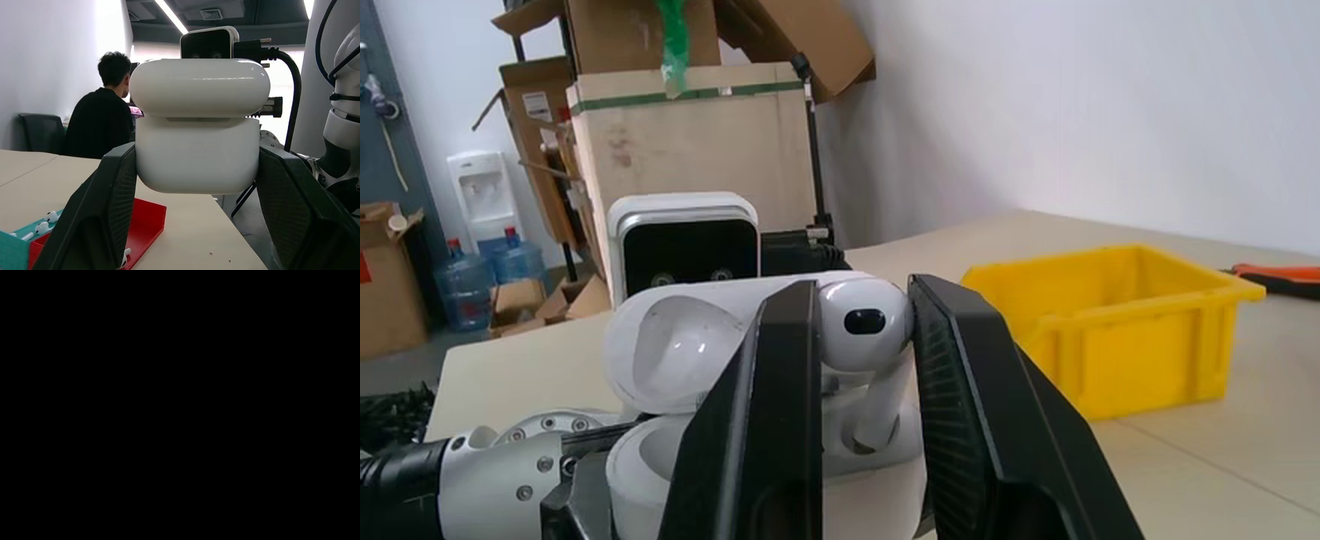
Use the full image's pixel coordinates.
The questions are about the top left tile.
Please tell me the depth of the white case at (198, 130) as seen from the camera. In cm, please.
8.6 cm
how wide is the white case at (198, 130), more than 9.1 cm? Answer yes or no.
No
